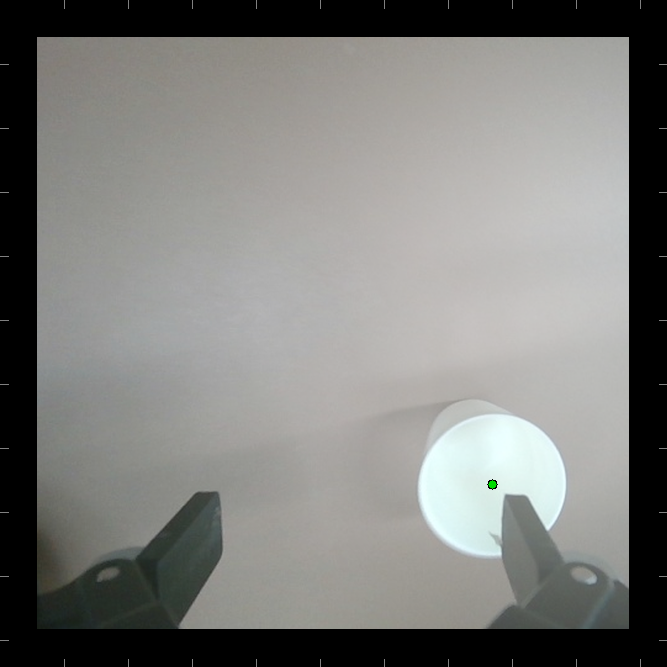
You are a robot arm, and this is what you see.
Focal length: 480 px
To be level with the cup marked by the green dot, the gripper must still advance 15.1 centimeters.
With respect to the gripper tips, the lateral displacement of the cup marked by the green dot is 7.8 centimeters right.
